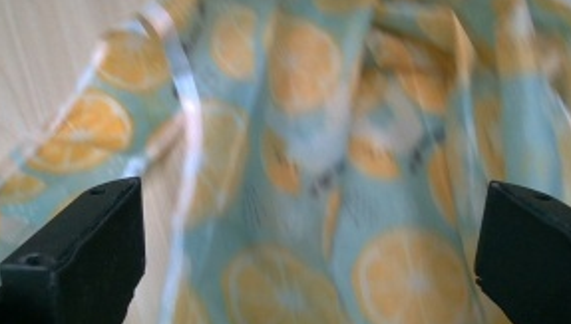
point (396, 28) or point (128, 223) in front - Point (128, 223)
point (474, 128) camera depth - 19.2 cm
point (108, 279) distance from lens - 7.8 cm
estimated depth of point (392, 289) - 18.4 cm
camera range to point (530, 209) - 8.3 cm
